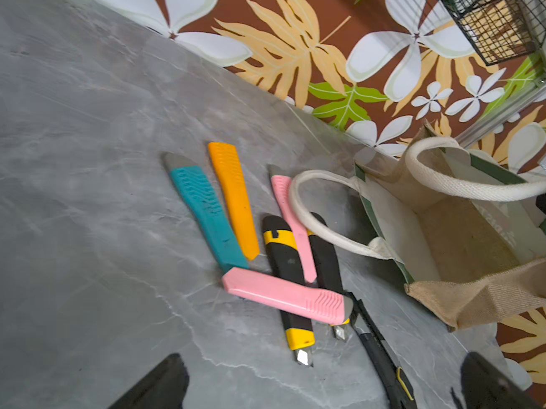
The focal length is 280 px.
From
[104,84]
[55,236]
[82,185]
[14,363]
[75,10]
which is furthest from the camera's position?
[75,10]

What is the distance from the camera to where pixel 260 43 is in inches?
18.97

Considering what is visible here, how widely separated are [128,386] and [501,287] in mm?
345

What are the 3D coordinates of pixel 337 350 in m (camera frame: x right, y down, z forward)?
(0.077, 0.160, 0.316)

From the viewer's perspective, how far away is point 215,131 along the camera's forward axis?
0.387 m

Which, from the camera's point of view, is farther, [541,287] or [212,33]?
[212,33]

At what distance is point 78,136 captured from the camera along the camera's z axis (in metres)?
0.287

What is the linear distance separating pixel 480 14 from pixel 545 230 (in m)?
0.420

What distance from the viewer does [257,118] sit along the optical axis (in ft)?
1.492

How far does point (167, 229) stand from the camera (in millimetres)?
284

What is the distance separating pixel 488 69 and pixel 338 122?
353 mm

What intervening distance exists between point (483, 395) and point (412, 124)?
2.347ft

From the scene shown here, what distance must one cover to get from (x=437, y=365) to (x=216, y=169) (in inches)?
16.72

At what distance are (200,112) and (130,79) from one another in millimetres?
78

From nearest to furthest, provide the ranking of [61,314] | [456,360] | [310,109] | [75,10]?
1. [61,314]
2. [75,10]
3. [456,360]
4. [310,109]

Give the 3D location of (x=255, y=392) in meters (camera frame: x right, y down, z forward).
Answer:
(-0.014, 0.154, 0.248)

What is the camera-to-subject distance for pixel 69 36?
0.340 meters

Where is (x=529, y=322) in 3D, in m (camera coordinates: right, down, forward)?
(0.585, 0.253, 0.543)

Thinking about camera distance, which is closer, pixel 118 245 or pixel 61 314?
pixel 61 314

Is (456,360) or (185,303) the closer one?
(185,303)

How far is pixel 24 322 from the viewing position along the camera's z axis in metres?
0.205

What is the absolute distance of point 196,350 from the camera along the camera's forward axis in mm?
243

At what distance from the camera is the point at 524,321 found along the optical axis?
0.551m
